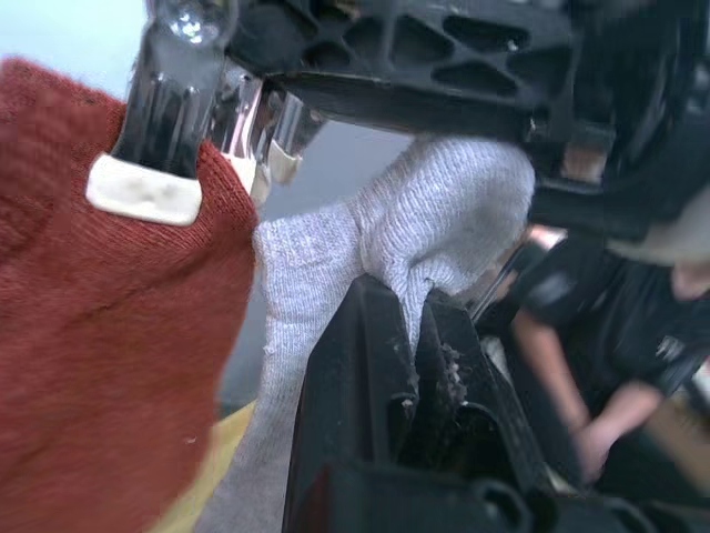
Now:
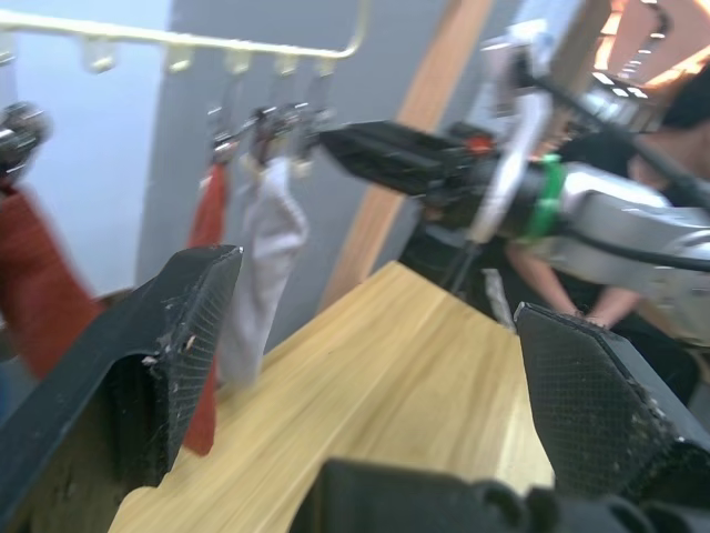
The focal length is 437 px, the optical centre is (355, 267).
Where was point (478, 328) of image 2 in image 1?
hidden
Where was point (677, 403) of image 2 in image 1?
on the gripper
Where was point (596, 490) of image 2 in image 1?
on the gripper
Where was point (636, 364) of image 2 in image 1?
on the gripper
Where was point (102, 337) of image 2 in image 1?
on the gripper
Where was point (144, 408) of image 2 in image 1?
on the gripper
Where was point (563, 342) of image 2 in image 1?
on the gripper
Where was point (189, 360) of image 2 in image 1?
on the gripper
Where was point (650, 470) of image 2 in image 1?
on the gripper
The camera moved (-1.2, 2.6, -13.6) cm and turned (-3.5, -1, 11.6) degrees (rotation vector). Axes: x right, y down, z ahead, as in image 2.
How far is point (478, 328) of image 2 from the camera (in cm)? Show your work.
Same point in image 1: hidden, so can't triangulate
Depth by eye ≈ 59.9 cm
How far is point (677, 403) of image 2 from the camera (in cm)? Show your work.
Same point in image 1: it moves with the camera, so can't triangulate
Depth by eye ≈ 6.7 cm
